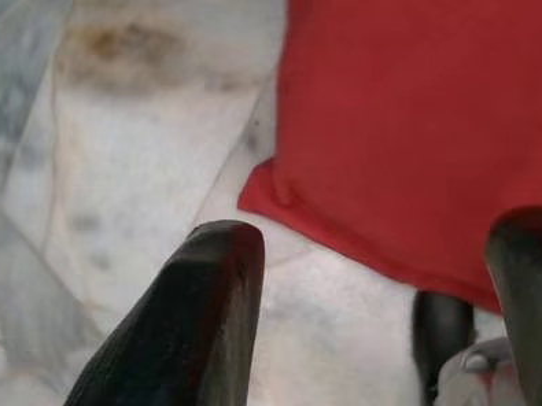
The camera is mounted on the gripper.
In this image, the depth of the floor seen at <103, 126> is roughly 68.6 cm.
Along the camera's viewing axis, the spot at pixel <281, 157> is 49.8 cm out.
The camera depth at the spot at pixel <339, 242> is 59.7 cm.
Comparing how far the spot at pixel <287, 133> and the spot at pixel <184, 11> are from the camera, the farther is the spot at pixel <184, 11>.
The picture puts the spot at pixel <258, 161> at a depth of 64.6 cm.
